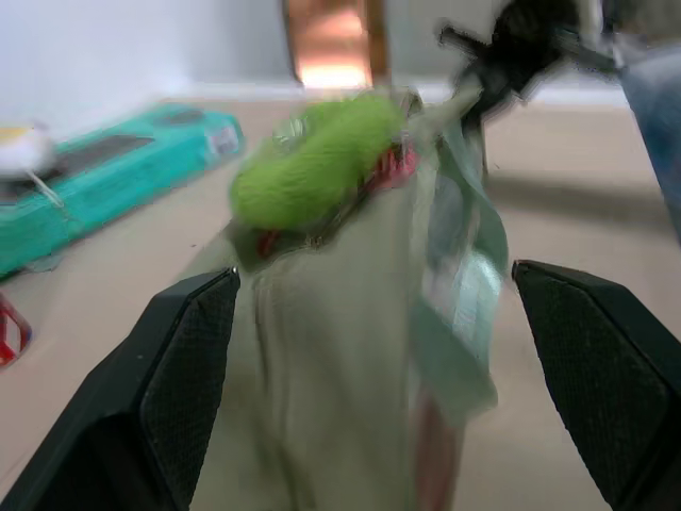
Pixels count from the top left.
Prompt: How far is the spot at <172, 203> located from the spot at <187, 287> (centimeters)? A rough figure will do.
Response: 43 cm.

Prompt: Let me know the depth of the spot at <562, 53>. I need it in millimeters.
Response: 249 mm.

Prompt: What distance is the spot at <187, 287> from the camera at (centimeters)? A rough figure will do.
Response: 8 cm.

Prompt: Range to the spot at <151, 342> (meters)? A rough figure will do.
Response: 0.07 m.

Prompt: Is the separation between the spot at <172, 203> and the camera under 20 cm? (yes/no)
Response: No.

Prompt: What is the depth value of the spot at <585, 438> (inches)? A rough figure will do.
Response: 3 in.

